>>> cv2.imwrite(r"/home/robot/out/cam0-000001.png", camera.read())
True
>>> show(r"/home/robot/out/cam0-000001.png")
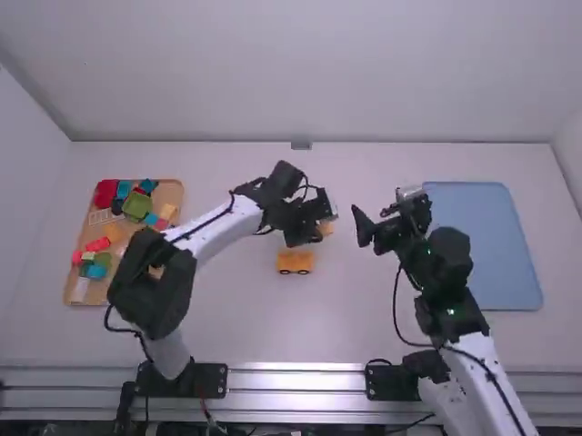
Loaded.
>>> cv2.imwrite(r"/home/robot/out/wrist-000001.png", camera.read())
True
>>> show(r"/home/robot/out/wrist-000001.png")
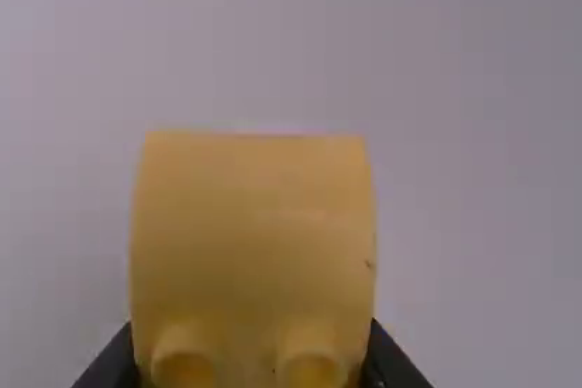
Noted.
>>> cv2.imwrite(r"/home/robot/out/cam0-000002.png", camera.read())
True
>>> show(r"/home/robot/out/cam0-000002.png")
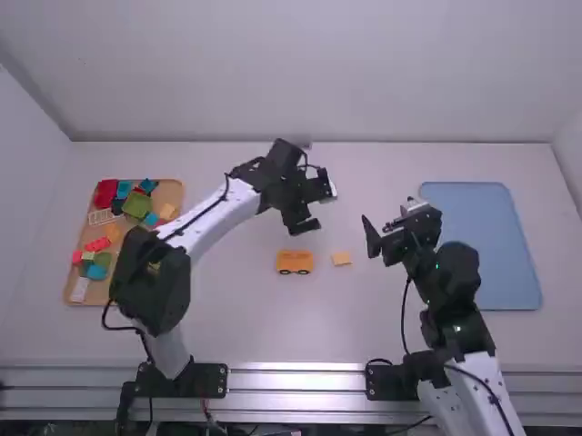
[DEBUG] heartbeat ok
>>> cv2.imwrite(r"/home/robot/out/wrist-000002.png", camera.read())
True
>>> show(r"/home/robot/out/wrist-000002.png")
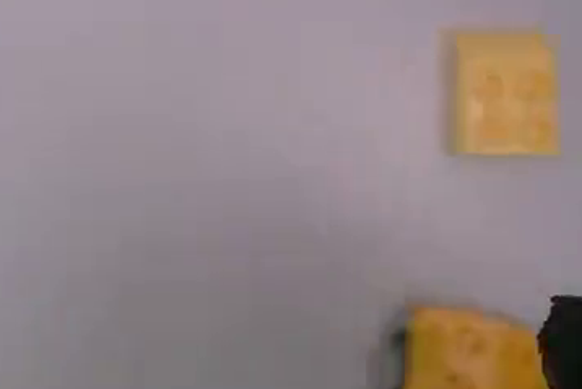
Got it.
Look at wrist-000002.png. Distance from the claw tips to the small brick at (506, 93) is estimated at sixteen centimetres.
